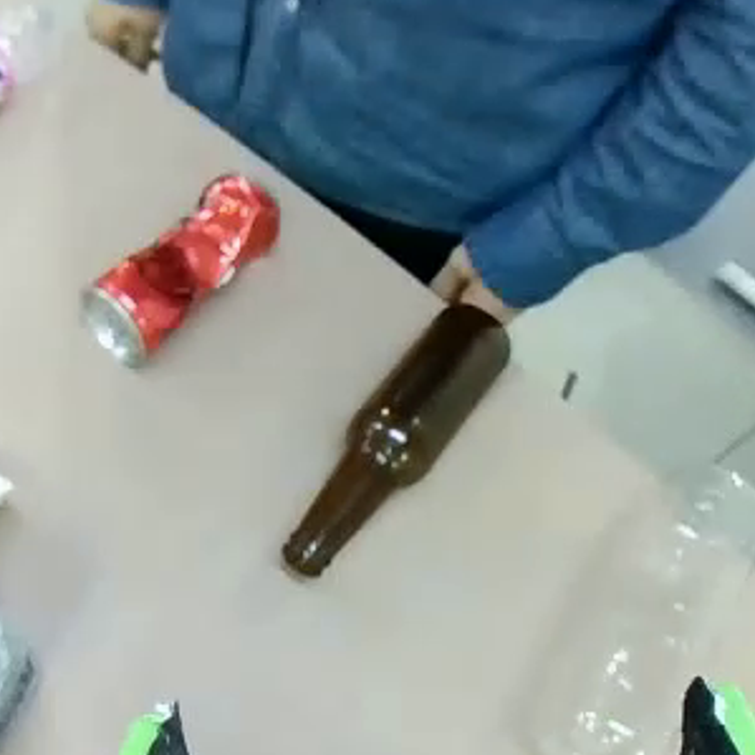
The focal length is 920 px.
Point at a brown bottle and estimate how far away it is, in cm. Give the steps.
Pixel: (433, 390)
Edge pixels: (357, 417), (426, 472)
Size in pixels = √((426 - 357)² + (472 - 417)²) = 88 px
True size ≈ 4.8 cm
Distance = focal length × true size / size in pixels = 920 × 4.8 / 88 = 50.2 cm
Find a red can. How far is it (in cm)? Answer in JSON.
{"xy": [145, 294], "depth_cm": 46.0}
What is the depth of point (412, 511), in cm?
52.2
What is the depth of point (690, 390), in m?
1.617
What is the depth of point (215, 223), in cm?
48.5
